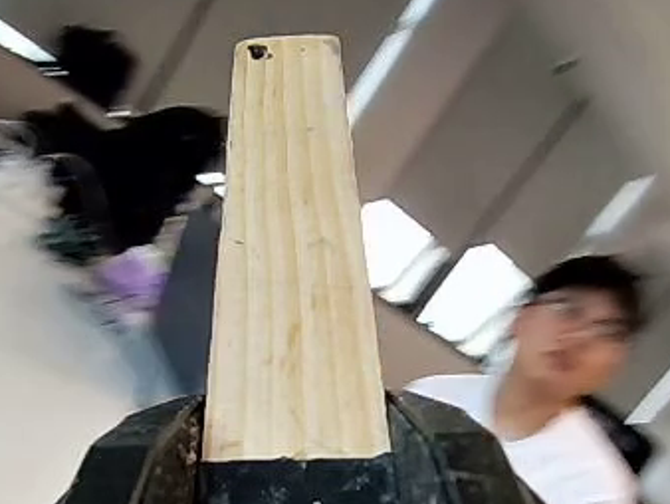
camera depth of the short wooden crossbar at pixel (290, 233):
130 mm
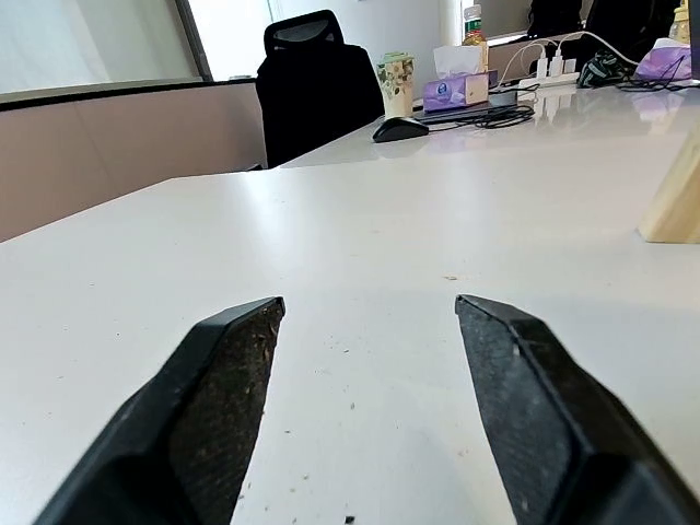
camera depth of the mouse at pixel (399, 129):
598 mm
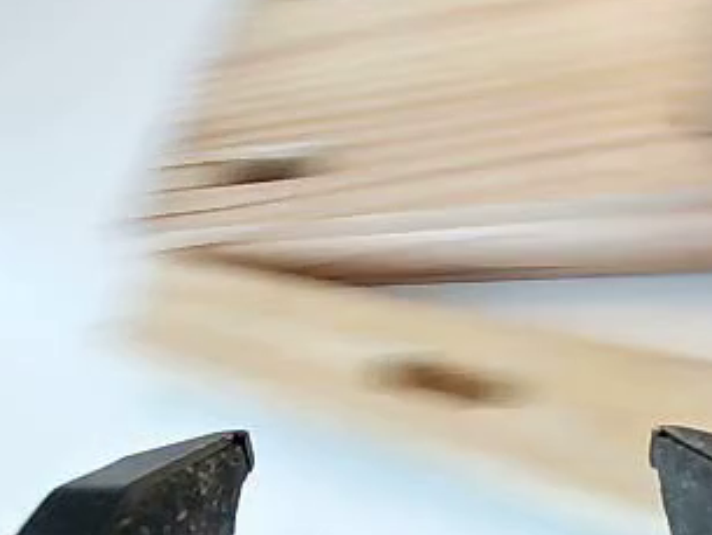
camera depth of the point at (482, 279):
185 mm
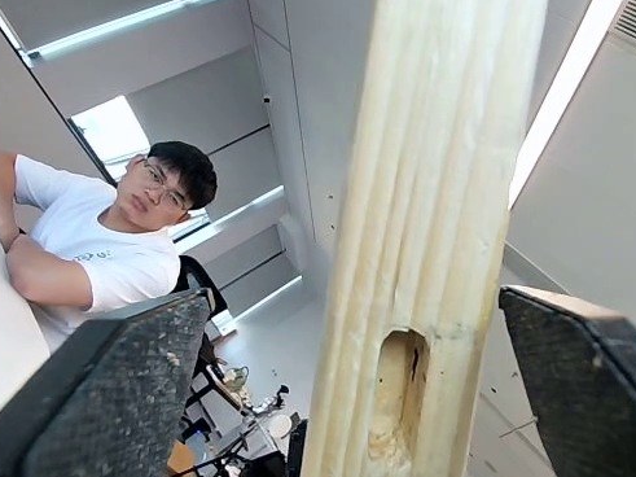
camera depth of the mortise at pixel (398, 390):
84 mm
